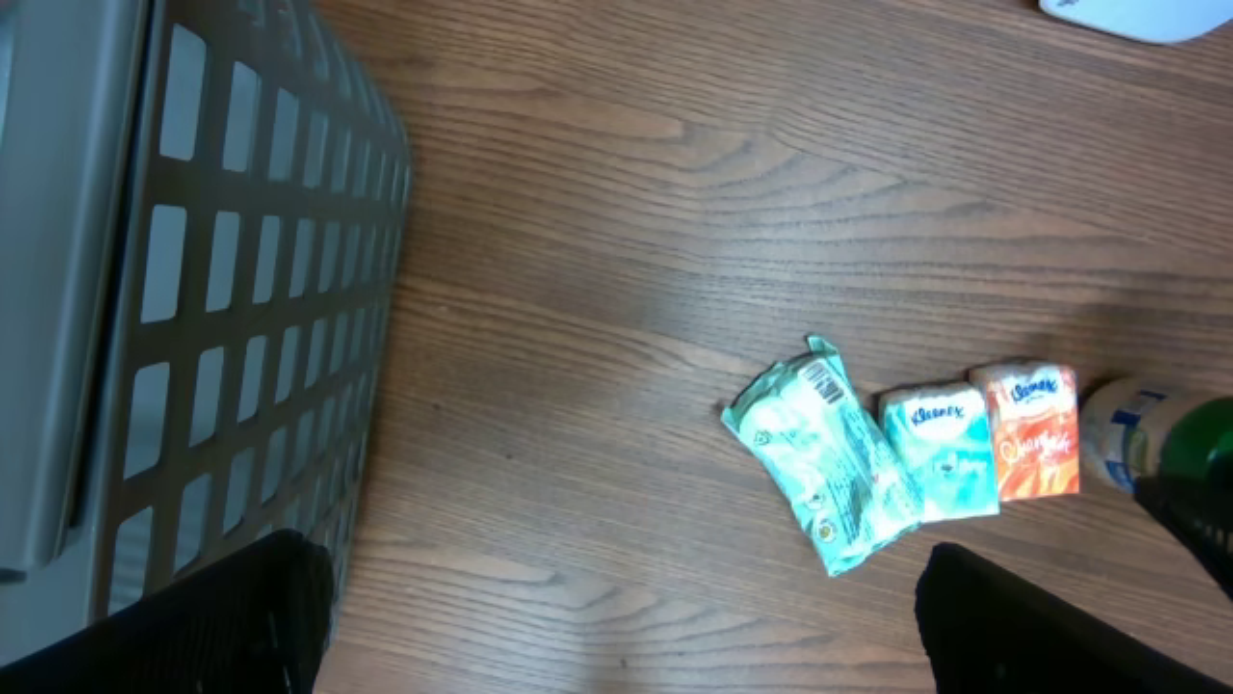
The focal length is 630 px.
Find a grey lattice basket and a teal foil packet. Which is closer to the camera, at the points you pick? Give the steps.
Grey lattice basket: at (266, 180), depth ≈ 17.2 cm
Teal foil packet: at (798, 421), depth ≈ 35.7 cm
Compare the depths: 17.2 < 35.7
Closer to the camera: grey lattice basket
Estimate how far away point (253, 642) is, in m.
0.081
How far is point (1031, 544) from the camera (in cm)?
39.1
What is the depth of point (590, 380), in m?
0.379
